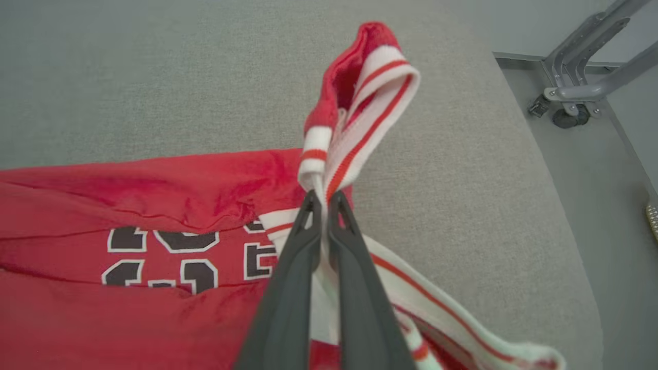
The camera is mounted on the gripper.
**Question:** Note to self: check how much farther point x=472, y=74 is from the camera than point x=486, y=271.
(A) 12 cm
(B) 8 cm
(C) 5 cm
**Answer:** B

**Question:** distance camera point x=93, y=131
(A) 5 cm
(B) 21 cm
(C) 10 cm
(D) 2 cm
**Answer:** B

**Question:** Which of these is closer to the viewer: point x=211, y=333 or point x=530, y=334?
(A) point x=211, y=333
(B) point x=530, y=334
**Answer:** A

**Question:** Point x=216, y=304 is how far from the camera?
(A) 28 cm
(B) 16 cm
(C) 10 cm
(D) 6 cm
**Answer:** B

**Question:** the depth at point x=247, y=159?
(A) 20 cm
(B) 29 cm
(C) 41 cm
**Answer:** A

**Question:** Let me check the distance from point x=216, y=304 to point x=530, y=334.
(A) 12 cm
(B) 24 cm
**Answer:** B

